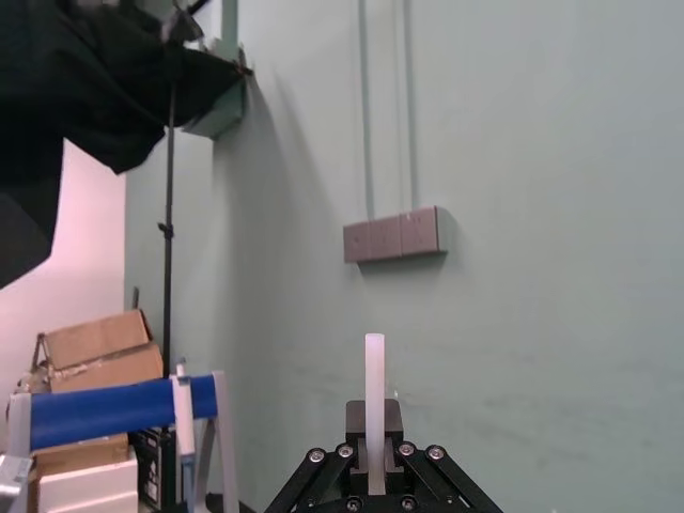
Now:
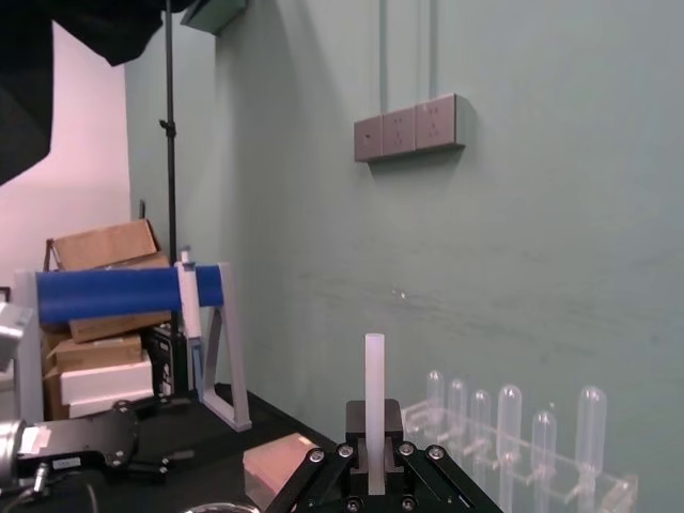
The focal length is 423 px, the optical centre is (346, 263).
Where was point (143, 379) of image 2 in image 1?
[128, 481]
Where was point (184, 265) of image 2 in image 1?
[179, 379]
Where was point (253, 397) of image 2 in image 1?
[246, 508]
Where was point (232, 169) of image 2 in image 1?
[227, 262]
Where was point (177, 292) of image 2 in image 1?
[171, 406]
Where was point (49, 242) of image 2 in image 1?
[40, 336]
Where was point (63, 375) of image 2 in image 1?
[43, 480]
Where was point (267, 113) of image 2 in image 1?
[261, 212]
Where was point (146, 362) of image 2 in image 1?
[132, 461]
